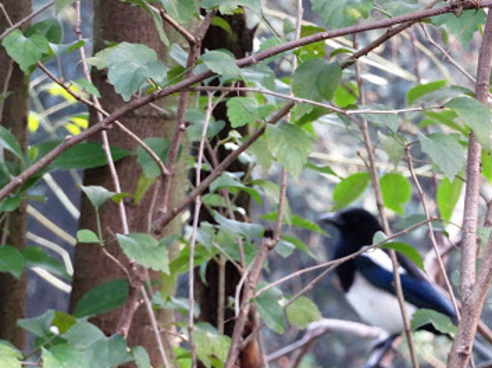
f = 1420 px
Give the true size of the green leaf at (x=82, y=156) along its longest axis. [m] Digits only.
0.11
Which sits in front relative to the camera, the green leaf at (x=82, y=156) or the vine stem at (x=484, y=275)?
vine stem
